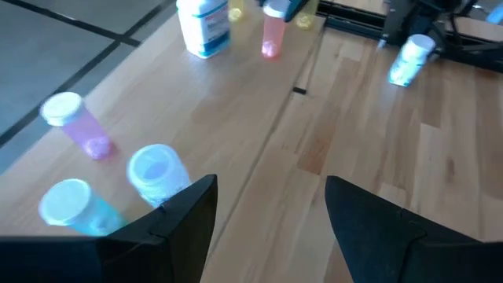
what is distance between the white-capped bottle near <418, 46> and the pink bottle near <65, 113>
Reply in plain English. Roughly 50.1 centimeters in a straight line.
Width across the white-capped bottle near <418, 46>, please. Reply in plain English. Roughly 4.6 centimeters.
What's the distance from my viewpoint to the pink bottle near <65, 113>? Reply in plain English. I'd estimate 17.8 centimeters.
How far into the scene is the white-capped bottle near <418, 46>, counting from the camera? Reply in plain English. Maybe 42.6 centimeters.
